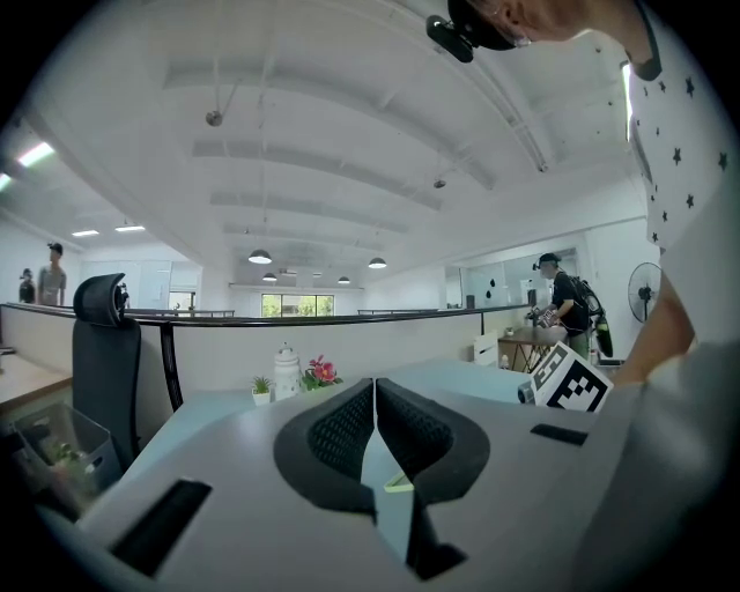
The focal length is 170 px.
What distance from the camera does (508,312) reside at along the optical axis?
1461mm

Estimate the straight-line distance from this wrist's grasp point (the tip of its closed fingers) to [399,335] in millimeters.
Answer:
767

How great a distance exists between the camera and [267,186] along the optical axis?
3.042 meters

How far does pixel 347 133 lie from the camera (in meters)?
2.142

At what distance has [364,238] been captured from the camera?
5.506 metres

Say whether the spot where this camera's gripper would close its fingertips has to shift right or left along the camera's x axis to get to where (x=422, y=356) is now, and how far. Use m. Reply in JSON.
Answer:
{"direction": "right", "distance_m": 0.282}

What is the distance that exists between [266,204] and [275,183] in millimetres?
670

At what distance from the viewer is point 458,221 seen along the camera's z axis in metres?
3.866

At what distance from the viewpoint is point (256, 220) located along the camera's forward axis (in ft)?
12.786

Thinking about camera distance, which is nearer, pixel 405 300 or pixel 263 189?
pixel 263 189

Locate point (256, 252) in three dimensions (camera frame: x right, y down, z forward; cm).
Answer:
(-240.6, -86.1, 324.9)

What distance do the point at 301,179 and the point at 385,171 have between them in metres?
1.704

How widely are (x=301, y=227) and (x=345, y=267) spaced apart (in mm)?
2196

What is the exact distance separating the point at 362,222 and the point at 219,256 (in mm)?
4222

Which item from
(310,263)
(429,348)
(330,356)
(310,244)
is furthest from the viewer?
(310,263)

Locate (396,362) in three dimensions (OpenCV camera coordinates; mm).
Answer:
(128, 343, 821)

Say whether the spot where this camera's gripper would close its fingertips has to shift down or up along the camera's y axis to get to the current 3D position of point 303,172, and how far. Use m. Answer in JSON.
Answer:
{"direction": "up", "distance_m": 2.375}

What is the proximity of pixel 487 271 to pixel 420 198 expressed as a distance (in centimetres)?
295.8

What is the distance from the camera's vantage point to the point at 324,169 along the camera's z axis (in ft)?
8.979

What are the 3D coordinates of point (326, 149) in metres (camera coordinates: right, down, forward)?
(-0.750, -2.489, 2.460)

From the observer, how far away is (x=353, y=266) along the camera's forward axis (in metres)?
6.338

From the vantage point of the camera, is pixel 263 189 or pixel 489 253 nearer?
pixel 263 189

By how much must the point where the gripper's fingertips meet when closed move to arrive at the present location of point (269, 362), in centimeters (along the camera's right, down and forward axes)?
(-37.4, 20.1, 45.2)

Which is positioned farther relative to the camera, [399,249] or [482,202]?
[399,249]

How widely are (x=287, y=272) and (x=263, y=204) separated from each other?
101.52 inches

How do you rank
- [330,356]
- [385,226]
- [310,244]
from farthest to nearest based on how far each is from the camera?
[310,244] > [385,226] > [330,356]

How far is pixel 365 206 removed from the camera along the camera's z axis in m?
4.067
